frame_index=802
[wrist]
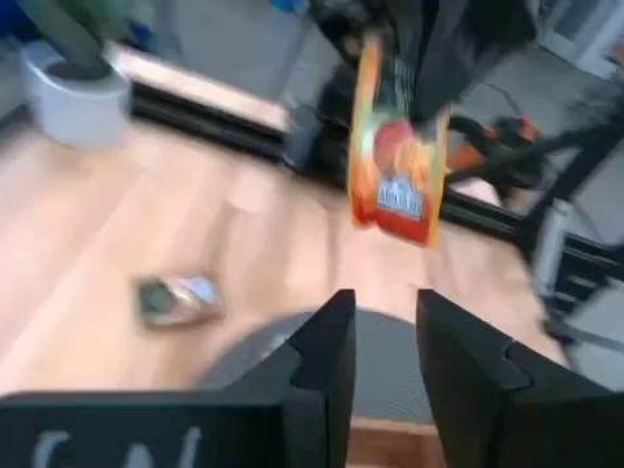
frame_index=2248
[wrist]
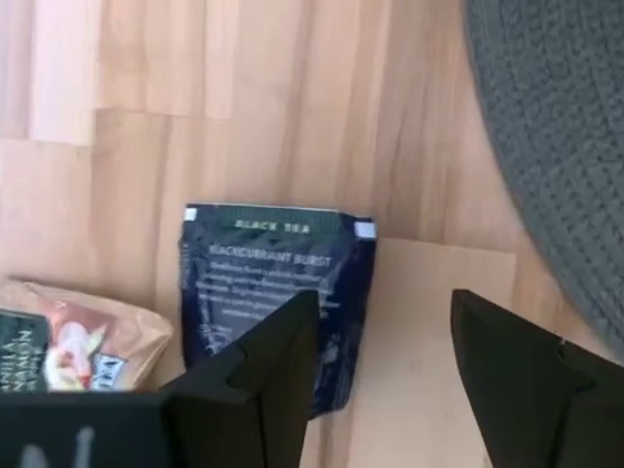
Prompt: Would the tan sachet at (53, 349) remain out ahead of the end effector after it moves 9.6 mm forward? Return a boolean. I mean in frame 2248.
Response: True

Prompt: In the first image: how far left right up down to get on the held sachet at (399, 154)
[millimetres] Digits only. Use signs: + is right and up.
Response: +12, +26

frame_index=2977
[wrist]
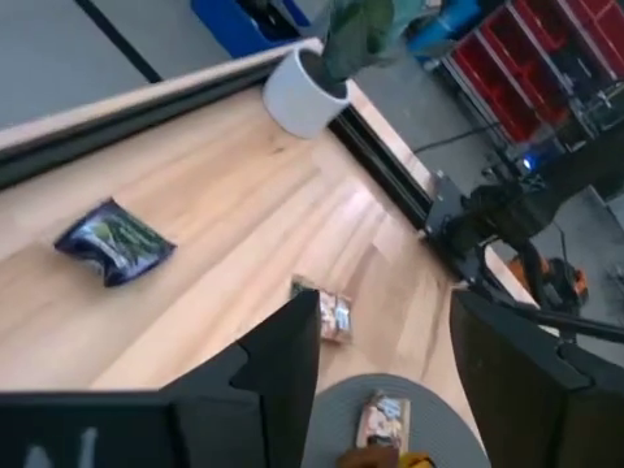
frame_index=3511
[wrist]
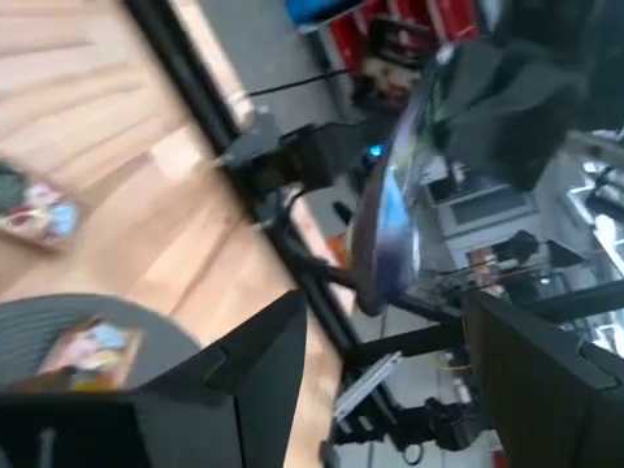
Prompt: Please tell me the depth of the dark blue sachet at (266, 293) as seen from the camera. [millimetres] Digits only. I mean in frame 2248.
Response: 117

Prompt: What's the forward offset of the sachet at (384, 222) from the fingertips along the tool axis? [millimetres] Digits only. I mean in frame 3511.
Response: 25

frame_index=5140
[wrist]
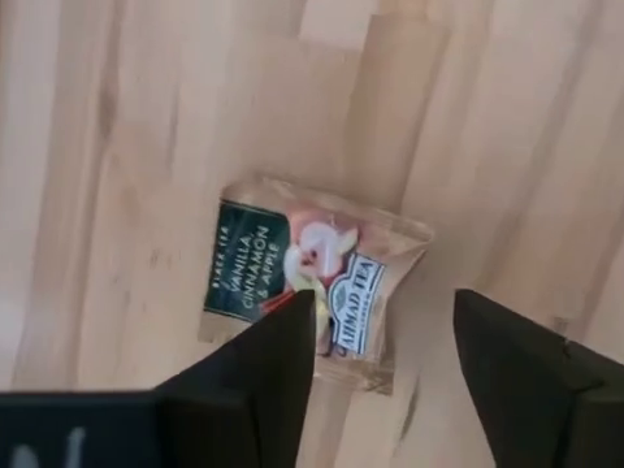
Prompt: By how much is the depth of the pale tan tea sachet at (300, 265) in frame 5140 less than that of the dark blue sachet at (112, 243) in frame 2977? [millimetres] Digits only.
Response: 159

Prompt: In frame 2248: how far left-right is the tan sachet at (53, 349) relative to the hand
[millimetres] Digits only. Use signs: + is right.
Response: -108

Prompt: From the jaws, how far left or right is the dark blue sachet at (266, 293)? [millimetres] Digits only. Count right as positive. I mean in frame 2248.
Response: -33

